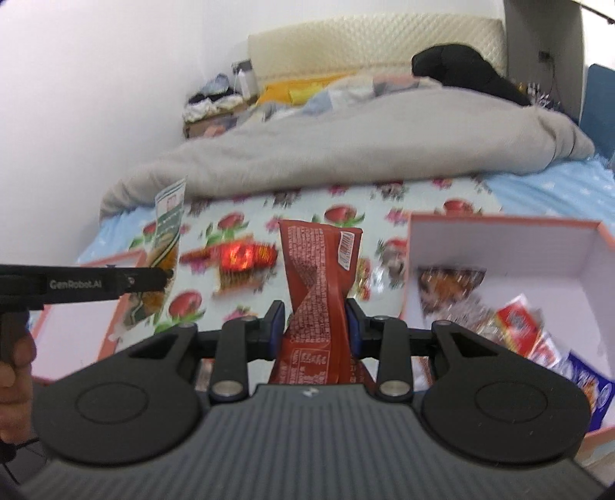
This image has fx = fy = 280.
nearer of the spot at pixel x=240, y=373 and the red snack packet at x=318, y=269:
the spot at pixel x=240, y=373
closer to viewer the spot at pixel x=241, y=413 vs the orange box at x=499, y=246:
the spot at pixel x=241, y=413
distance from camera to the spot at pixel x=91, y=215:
1.100 m
